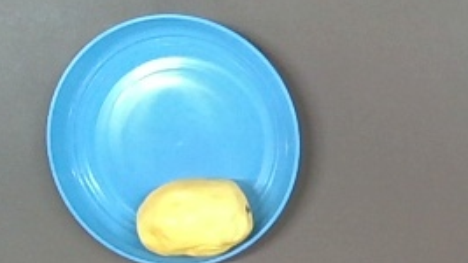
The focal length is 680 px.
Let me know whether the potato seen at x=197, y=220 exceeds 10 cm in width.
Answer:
No
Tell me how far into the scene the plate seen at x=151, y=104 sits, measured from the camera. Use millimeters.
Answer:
550 mm
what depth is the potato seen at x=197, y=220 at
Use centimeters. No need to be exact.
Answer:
52 cm
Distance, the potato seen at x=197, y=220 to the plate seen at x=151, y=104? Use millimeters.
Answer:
107 mm
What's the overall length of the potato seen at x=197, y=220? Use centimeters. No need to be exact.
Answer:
9 cm
